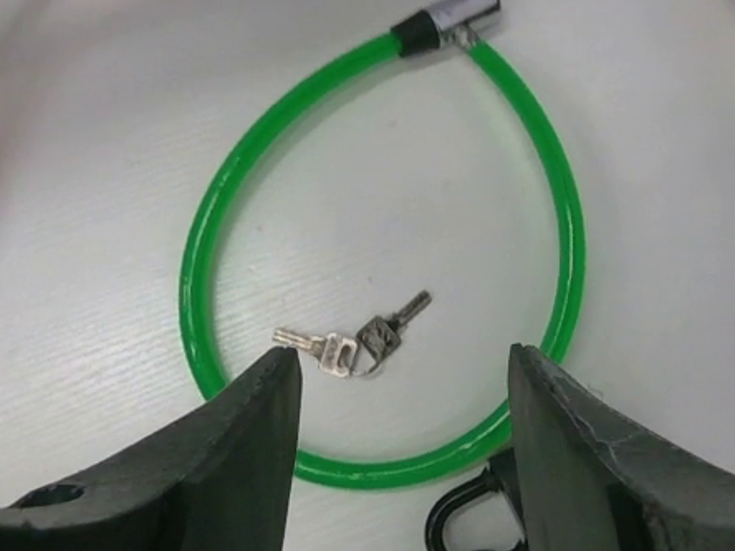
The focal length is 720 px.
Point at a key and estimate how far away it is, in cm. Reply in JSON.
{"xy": [330, 349], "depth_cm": 33.5}
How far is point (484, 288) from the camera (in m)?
0.349
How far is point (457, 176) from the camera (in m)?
0.363
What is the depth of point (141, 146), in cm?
35.7
